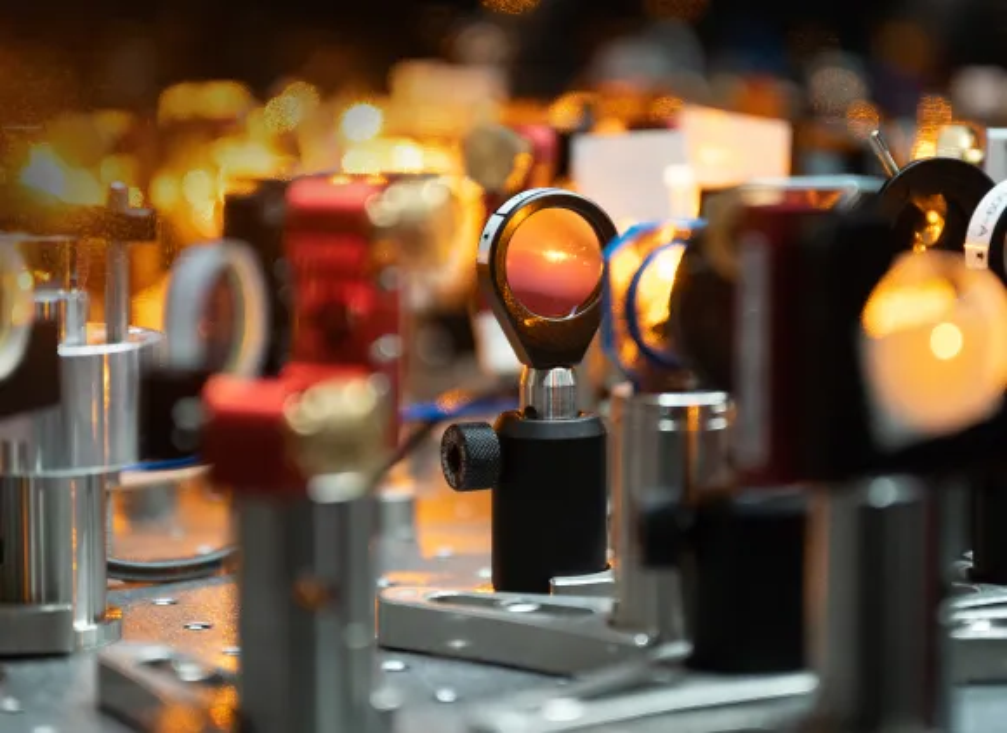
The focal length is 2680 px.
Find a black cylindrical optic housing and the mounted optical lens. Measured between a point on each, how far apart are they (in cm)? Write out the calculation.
Black cylindrical optic housing: pixel (549, 501), depth ~ 61.1 cm
Mounted optical lens: pixel (546, 273), depth ~ 60.4 cm
Difference across the image ~ 5.2 cm
Depth difference = 61.1 - 60.4 = 0.7 cm
Total distance = sqrt(difference across the image**2 + depth difference**2) = sqrt(5.2**2 + 0.7**2) = 5.2 cm
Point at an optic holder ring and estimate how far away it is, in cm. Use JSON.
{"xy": [511, 310], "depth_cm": 60.1}
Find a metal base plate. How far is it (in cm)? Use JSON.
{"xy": [507, 629], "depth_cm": 56.8}
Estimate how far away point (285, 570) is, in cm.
48.2
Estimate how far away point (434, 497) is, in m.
0.75
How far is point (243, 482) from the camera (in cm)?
47.6
